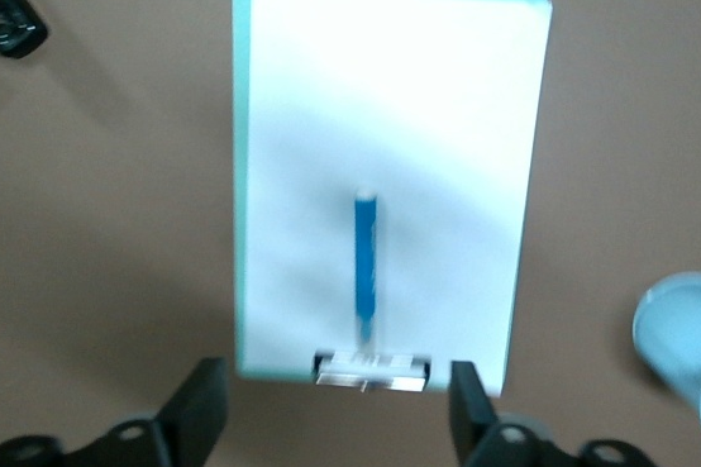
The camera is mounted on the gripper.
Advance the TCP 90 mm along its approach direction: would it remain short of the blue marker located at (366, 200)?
Yes.

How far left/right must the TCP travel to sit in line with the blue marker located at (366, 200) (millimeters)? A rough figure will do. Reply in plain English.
7 mm right to line up with the blue marker located at (366, 200).

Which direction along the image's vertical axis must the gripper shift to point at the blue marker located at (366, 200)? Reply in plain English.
Up, toward the blue marker located at (366, 200).

